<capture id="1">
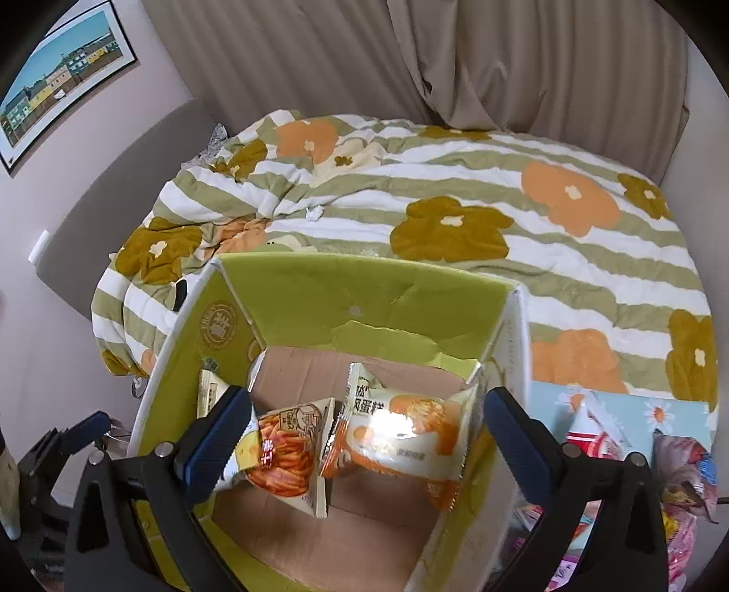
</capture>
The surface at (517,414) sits 8 cm from the camera.
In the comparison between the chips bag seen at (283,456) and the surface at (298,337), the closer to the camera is the chips bag seen at (283,456).
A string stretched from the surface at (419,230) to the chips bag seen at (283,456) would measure 50 cm.
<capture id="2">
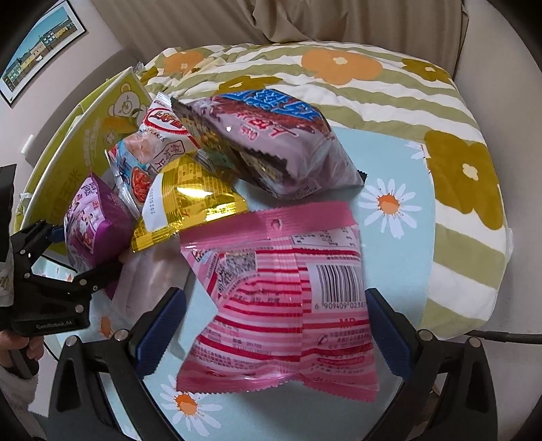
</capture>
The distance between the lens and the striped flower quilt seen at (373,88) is 44 cm.
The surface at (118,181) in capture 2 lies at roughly 19 cm from the camera.
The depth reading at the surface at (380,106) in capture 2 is 41 cm.
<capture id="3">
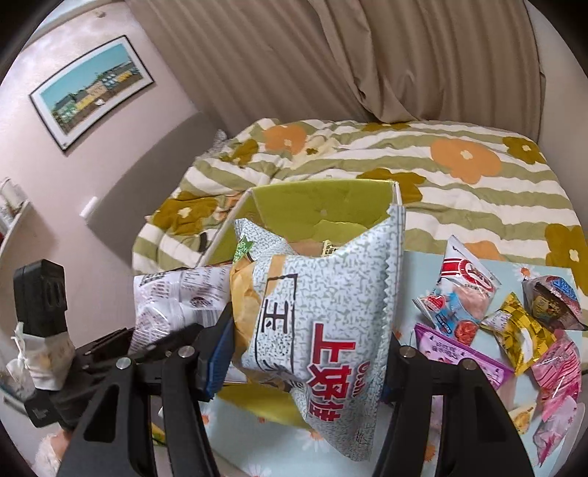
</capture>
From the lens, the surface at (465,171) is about 56 cm away.
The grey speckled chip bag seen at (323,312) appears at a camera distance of 7 cm.
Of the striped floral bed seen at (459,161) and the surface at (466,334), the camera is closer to the surface at (466,334).
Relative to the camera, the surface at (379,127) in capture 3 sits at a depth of 90 cm.
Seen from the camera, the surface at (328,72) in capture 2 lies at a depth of 50 cm.
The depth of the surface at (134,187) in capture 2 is 18 cm.
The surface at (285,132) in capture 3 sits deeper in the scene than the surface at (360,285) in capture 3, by 97 cm.
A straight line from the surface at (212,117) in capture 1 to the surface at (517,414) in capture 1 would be 156 cm long.
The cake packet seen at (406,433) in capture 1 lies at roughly 18 cm from the camera.
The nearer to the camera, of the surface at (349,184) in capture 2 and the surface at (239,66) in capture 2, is the surface at (349,184) in capture 2.
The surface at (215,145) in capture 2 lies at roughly 11 cm from the camera.
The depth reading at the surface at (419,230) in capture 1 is 56 cm.
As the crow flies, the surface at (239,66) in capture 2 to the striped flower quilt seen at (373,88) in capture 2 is 52 cm.
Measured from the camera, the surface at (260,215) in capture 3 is 40 cm away.
